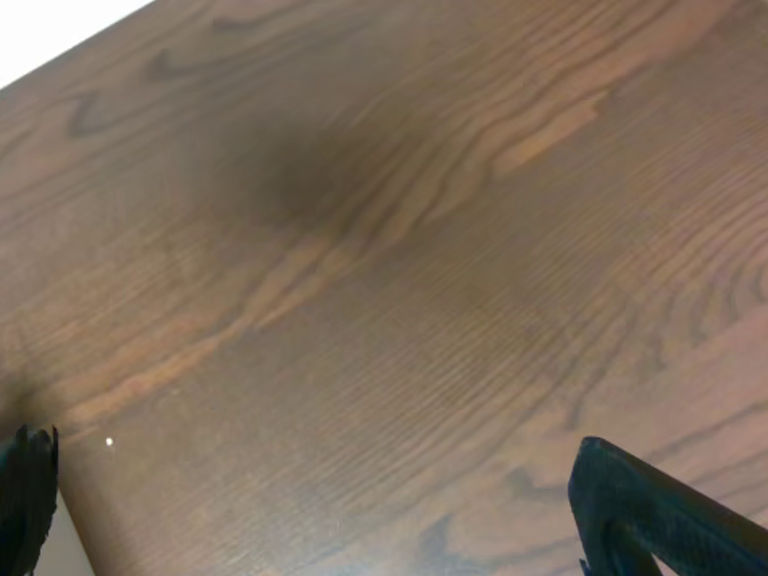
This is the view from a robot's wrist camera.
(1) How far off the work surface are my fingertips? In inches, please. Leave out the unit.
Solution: 11.3
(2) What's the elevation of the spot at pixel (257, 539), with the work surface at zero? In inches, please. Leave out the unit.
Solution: 0.0
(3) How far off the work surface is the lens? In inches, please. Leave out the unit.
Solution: 15.2
